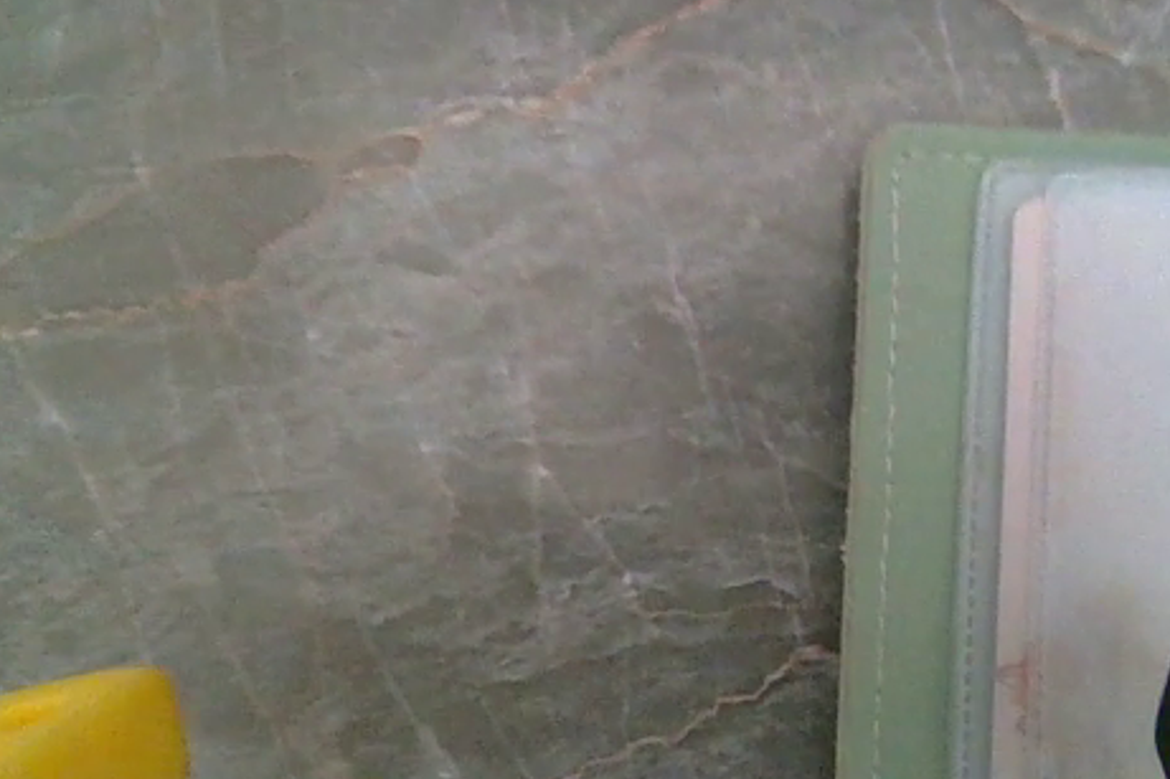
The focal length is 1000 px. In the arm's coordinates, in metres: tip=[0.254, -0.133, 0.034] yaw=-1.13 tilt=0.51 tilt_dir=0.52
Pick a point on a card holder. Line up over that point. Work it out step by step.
Card holder: at (897, 549)
Where the gripper would land: (680, 620)
Offset right in the picture ≈ 0.026 m
Offset up in the picture ≈ 0.008 m
Picture right, in the arm's axes = (cos(yaw), sin(yaw)) = (cos(-1.13), sin(-1.13)) = (0.427, -0.904)
Picture up, in the arm's axes = (-sin(yaw), cos(yaw)) = (0.904, 0.427)
Move = offset right · picture right + offset up · picture up = 0.026 · (0.427, -0.904) + 0.008 · (0.904, 0.427) = (0.018, -0.020) m
New position = tip + move = (0.254, -0.133) + (0.018, -0.020) = (0.272, -0.153) m
Distance to move = √(0.018² + (-0.020)²) = 0.027 m
Lined up before moving (within 0.02 m)? 0.027 ≥ 0.02, so no
